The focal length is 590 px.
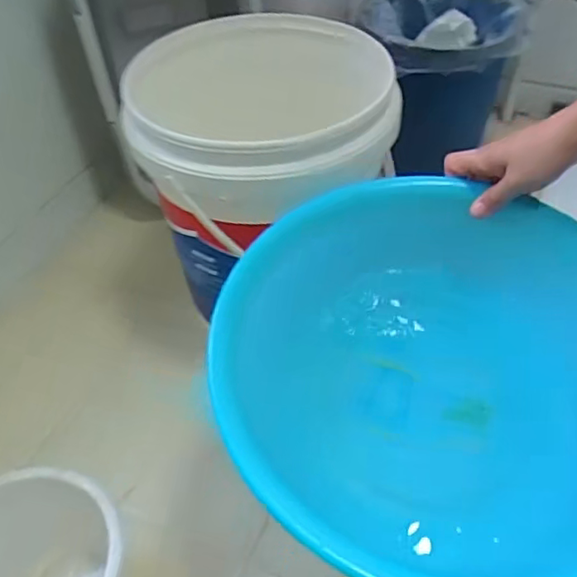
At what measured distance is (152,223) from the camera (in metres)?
1.030

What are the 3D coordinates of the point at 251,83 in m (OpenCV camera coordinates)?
(-0.051, -0.293, 0.849)

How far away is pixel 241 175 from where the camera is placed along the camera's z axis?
570 millimetres

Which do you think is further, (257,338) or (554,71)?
(554,71)

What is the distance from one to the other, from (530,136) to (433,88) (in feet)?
1.605

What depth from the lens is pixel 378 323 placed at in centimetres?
58.3

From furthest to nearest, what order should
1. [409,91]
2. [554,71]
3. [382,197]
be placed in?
[554,71] → [409,91] → [382,197]

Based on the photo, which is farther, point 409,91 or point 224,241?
point 409,91

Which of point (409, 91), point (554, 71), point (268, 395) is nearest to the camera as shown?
point (268, 395)

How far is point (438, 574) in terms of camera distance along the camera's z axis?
38.1 cm

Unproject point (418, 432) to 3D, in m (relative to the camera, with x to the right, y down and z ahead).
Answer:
(0.118, 0.129, 0.521)

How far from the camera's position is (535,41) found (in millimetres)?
1077

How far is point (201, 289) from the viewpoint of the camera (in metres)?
0.746

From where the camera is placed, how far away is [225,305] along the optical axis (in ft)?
1.597

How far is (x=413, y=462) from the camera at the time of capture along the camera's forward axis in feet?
1.631

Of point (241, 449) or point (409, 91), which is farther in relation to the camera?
point (409, 91)

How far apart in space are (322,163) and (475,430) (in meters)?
0.291

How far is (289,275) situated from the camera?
0.543 metres

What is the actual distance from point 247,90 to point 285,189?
32.6 cm

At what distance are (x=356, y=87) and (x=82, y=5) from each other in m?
0.375

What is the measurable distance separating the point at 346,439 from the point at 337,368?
73 mm

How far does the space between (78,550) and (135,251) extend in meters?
0.483

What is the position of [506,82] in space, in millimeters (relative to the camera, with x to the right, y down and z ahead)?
(444, -419, 1179)
